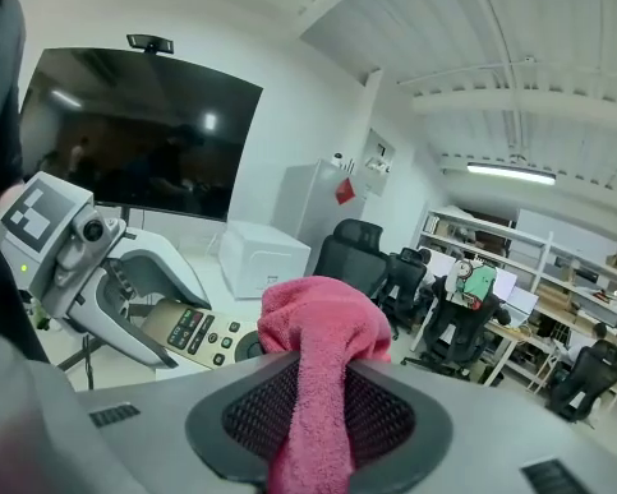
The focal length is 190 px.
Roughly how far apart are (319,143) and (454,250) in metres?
2.98

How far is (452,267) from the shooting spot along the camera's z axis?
1.33m

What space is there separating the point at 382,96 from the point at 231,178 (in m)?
1.90

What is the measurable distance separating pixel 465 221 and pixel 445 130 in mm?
1480

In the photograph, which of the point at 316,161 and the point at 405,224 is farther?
the point at 405,224

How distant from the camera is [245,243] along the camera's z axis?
2.265ft

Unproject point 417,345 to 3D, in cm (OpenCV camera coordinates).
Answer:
(127.4, 116.1, 190.0)

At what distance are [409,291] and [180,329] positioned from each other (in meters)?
2.39

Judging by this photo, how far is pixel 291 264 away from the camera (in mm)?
820

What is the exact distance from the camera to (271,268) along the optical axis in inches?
30.23

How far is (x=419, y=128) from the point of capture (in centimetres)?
218.3

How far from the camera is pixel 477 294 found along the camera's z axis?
1112 mm

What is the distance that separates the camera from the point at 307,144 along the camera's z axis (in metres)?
1.70

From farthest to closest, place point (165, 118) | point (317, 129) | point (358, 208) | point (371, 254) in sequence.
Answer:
point (317, 129)
point (358, 208)
point (371, 254)
point (165, 118)

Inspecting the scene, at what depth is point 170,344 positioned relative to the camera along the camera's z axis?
128 millimetres

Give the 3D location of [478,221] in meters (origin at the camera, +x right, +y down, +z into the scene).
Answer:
(2.605, -0.434, 2.335)

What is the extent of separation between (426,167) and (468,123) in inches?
38.78

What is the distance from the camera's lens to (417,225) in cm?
300.5

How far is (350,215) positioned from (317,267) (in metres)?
0.49

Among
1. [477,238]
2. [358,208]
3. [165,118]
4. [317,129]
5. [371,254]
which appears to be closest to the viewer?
[165,118]

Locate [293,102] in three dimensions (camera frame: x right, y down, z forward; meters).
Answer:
(-0.154, -1.292, 1.514)

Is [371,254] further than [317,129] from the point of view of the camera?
No

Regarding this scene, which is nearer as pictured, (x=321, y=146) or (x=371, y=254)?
(x=371, y=254)
